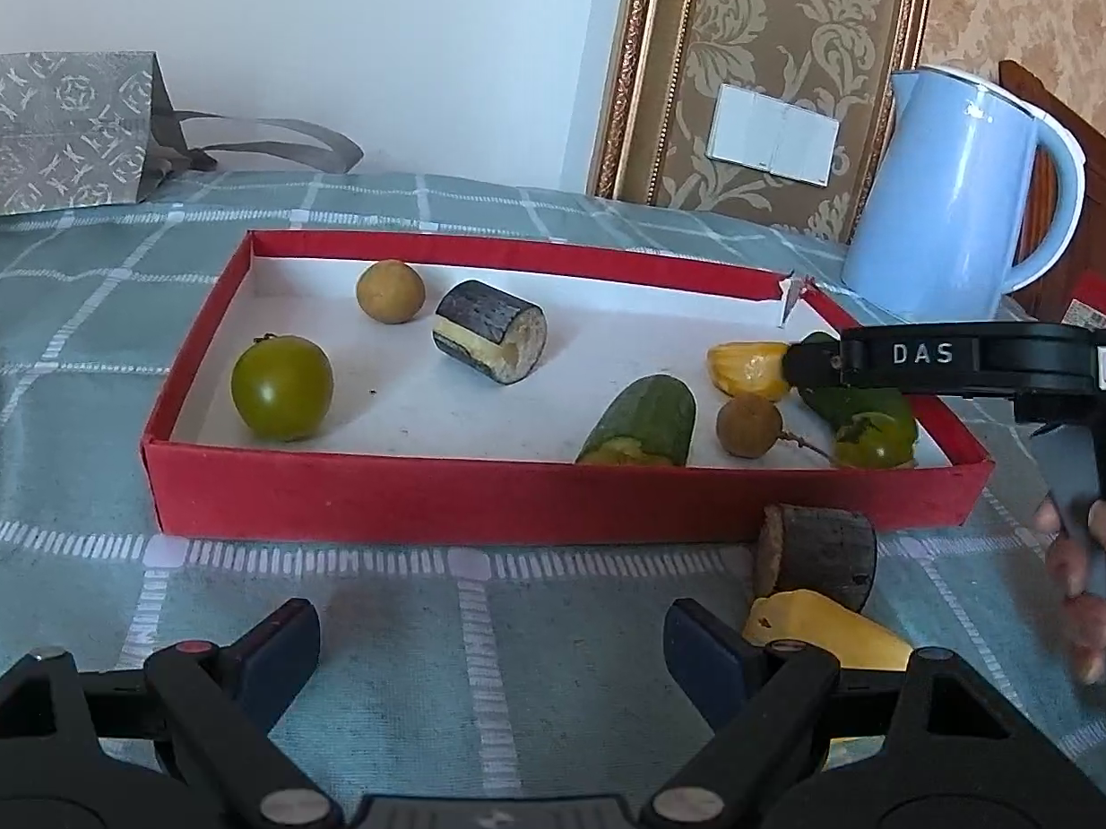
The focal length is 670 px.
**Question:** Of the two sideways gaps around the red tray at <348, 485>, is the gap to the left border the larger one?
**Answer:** no

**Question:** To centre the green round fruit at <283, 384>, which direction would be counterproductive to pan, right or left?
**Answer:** right

